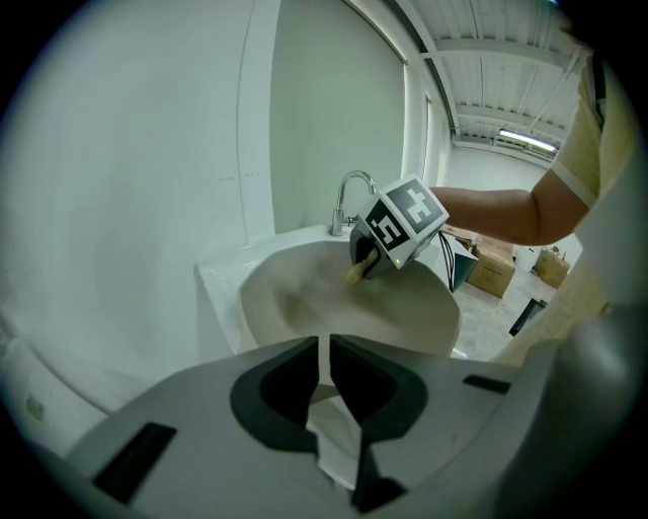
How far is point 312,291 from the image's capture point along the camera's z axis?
31.7cm

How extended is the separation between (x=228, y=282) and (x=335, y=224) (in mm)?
443

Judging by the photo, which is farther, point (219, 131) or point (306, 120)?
point (306, 120)

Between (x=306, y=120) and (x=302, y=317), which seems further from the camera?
(x=306, y=120)

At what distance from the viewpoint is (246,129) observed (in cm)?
31.0

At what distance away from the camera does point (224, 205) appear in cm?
35.6

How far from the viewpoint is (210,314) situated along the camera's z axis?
1.334ft

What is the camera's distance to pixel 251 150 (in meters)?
0.346

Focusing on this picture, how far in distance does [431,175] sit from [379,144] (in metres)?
1.949

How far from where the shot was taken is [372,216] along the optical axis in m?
0.170

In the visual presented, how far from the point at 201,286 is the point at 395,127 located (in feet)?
5.964

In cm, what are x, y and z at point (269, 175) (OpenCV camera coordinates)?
(-16.4, -24.8, 41.1)

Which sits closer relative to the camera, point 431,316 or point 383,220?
point 383,220

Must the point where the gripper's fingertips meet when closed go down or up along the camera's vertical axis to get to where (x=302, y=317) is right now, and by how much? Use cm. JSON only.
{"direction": "down", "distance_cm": 5.0}

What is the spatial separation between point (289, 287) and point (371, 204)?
218 millimetres

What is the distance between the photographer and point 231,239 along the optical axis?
402 millimetres

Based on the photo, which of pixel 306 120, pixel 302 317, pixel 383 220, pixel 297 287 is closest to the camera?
pixel 383 220

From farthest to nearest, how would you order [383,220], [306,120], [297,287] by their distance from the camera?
[306,120], [297,287], [383,220]

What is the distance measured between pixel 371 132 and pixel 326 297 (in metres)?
1.171

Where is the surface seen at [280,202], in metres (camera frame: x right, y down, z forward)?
(-0.186, -0.241, 0.616)

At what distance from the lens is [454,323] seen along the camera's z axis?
147mm

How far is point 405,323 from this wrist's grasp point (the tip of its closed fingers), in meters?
0.181

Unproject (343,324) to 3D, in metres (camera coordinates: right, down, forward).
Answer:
(0.033, 0.113, 0.247)

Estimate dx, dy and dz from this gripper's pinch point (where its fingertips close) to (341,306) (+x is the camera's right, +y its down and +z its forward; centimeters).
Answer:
(2.5, 4.0, 17.8)

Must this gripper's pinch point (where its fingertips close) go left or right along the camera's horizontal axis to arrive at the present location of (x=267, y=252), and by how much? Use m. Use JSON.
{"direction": "left", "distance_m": 0.181}

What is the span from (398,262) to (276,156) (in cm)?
60.6

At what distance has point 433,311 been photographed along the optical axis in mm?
194
